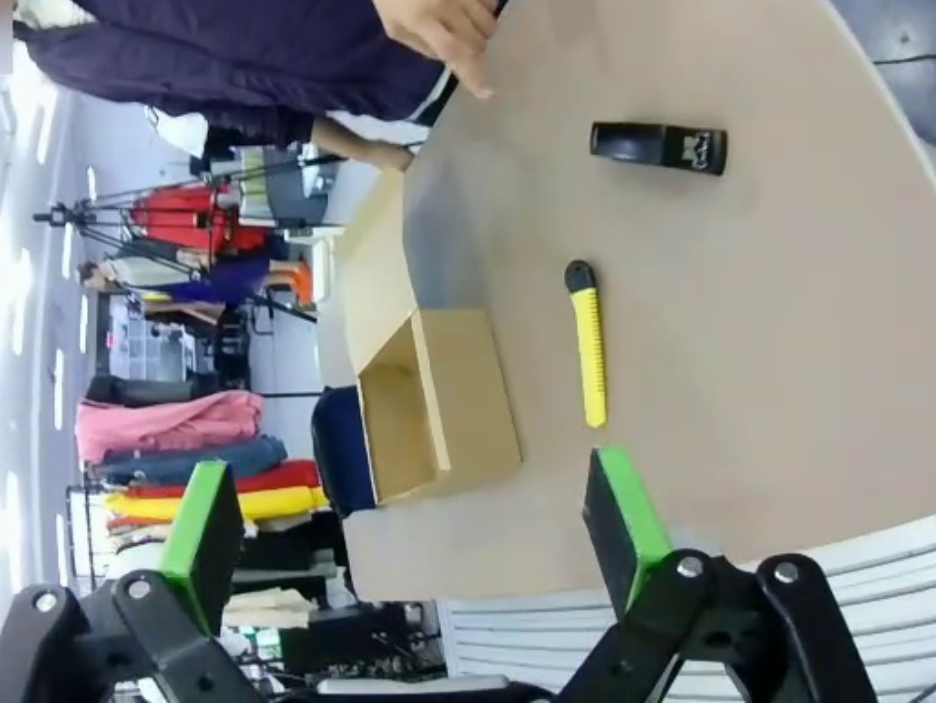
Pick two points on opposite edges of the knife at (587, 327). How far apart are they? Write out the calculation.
Real size ≈ 14.6 cm
Opposite edges: (578, 261), (602, 427)
Size in pixels = √((602 − 578)² + (427 − 261)²) = 168 px
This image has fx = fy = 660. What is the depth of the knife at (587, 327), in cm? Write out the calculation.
Depth = focal length × real size ÷ size in pixels = 660 × 14.6 ÷ 168 = 57.4 cm
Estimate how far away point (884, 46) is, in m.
0.992
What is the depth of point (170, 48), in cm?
77.5
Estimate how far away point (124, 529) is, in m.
1.996
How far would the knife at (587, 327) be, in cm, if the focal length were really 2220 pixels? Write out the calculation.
Depth = focal length × real size ÷ size in pixels = 2220 × 14.6 ÷ 168 = 192.9 cm
